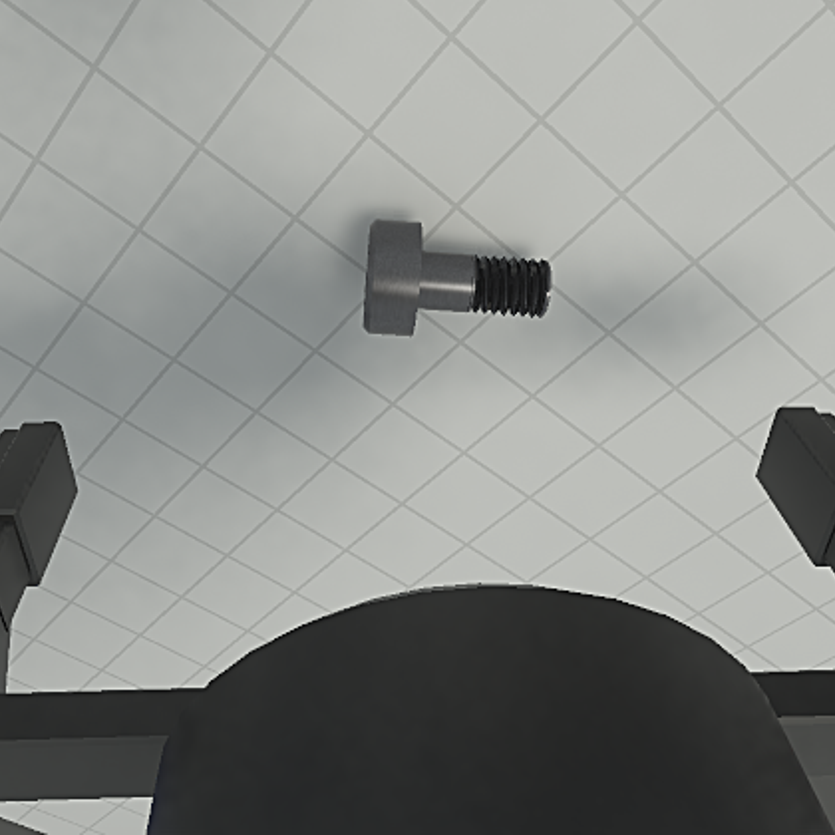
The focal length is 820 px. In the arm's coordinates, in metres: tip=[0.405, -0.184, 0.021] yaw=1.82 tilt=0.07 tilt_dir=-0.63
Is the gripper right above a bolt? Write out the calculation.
Bolt: pixel (442, 281)
Going straight down, the gripper lands at: (414, 312)
Gap right in the image ≈ 0.006 m
Gap up in the image ≈ 0.004 m
Image right, in the arm's axes = (cos(yaw), sin(yaw)) = (cos(1.82), sin(1.82)) = (-0.247, 0.969)
Image up, in the arm's axes = (-sin(yaw), cos(yaw)) = (-0.969, -0.247)
Move = gap right * image right + gap up * image up = 0.006 * (-0.247, 0.969) + 0.004 * (-0.969, -0.247) = (-0.005, 0.005) m
Target = tip + move = (0.405, -0.184) + (-0.005, 0.005) = (0.400, -0.179) m
Distance to move = sqrt((-0.005)^2 + 0.005^2) = 0.007 m
Lined up (within 0.02 m)? 0.007 < 0.02, so yes
